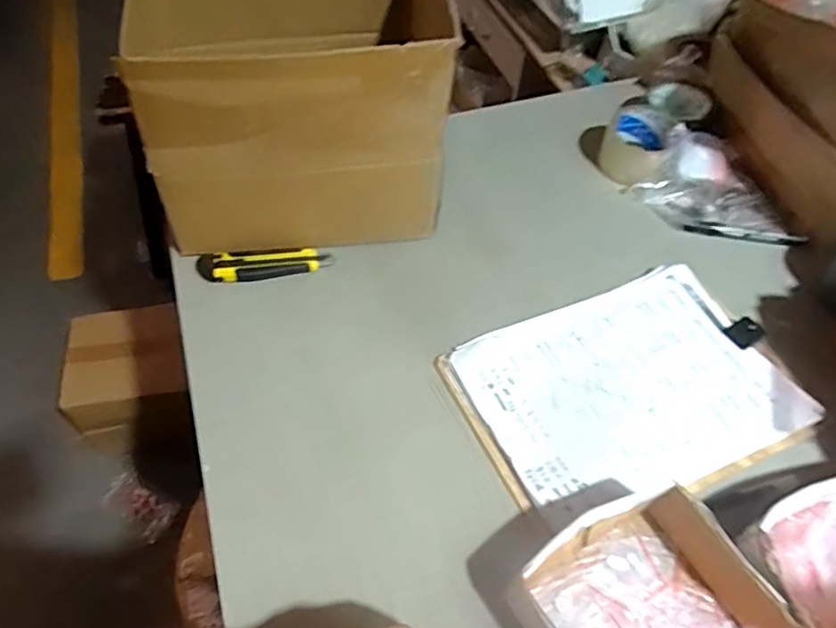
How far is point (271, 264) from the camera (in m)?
0.68
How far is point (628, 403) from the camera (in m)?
0.57
